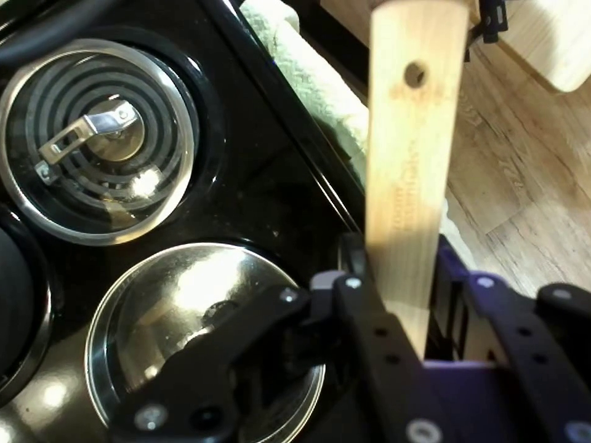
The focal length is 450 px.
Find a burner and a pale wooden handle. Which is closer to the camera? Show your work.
Burner: pixel (97, 117), depth ~ 36.3 cm
Pale wooden handle: pixel (420, 26), depth ~ 12.0 cm
Comparison: 12.0 < 36.3
Closer: pale wooden handle
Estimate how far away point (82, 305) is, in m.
0.419
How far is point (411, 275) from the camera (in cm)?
15.6
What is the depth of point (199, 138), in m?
0.402
